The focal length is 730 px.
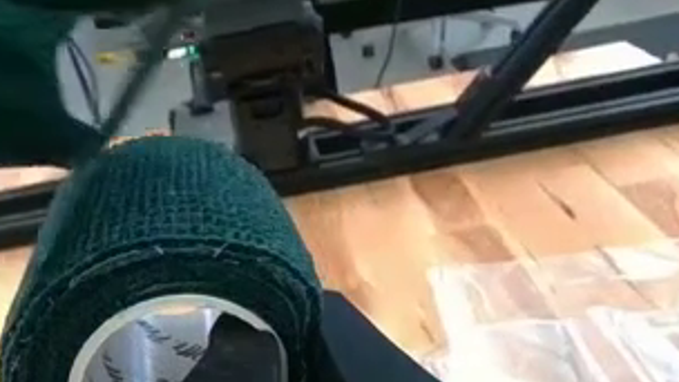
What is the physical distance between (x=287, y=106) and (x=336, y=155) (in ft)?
0.207

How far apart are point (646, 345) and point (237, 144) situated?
30.9 cm

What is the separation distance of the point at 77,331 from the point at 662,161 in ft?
1.735

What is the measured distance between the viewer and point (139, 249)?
93 mm

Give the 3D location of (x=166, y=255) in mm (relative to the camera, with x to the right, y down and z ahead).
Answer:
(-23, 8, 92)

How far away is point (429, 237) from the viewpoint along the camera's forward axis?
499 mm

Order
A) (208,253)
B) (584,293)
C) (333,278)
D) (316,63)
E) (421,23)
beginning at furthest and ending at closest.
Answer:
(421,23), (316,63), (333,278), (584,293), (208,253)

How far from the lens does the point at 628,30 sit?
318.0 centimetres

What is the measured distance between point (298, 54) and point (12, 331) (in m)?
0.434

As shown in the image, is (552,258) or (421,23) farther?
(421,23)

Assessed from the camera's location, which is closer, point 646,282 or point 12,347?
point 12,347

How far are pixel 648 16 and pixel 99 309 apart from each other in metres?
3.528

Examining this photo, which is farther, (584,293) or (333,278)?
(333,278)

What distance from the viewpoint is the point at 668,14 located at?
327.5cm

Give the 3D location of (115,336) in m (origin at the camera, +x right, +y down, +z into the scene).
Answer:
(-0.031, 0.020, 0.097)

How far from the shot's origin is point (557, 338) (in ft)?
1.316

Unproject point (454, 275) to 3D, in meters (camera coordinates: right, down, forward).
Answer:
(0.067, 0.052, 0.458)

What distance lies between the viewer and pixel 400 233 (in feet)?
1.667

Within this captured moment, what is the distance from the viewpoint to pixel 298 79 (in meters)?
0.536

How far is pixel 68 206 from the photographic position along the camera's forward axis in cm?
11.3

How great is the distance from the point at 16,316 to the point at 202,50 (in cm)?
42.3

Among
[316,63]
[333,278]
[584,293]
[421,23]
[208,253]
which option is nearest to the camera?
[208,253]

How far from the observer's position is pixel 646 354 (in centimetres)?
38.6
